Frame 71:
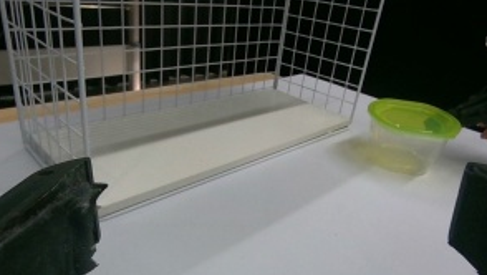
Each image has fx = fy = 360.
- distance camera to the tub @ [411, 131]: 40.0cm
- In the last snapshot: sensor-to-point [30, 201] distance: 6.5cm
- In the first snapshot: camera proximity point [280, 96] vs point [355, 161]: point [355, 161]
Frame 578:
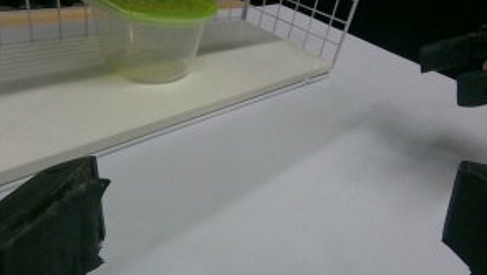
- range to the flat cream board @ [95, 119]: 25.0cm
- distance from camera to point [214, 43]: 41.7cm
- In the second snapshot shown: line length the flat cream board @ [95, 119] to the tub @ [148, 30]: 8.0cm
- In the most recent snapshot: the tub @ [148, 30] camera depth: 27.7cm
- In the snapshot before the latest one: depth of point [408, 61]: 88.6cm
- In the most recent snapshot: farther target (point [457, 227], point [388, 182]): point [388, 182]
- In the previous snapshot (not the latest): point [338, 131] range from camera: 52.3cm
